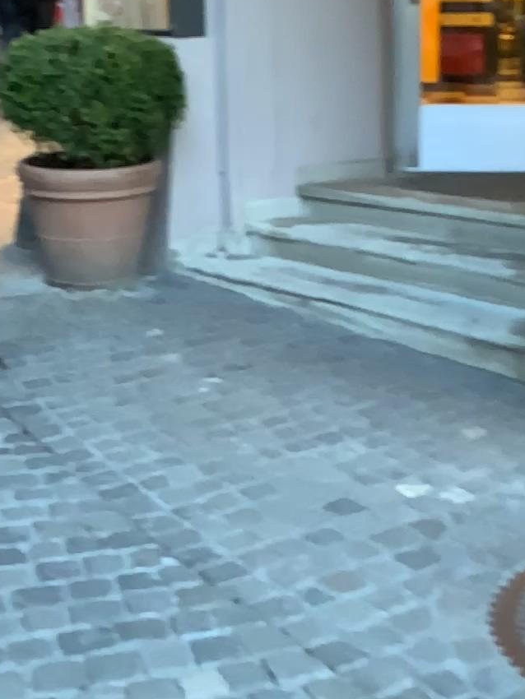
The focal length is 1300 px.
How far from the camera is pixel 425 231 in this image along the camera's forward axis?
15.5 ft

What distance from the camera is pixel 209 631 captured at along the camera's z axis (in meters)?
2.55

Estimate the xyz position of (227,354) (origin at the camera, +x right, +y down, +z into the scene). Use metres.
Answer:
(-0.11, 0.01, 4.26)

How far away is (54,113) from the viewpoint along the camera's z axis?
15.7ft

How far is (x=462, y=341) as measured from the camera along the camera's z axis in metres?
4.23

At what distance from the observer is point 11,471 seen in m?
3.31

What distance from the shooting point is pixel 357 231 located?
492cm

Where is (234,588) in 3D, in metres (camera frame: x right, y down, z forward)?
(-0.05, 0.48, 2.72)

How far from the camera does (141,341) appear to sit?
4.39m

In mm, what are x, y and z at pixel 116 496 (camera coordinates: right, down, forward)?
(-339, 339, 3164)

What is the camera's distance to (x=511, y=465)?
3.34m

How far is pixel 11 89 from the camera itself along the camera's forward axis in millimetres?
4813
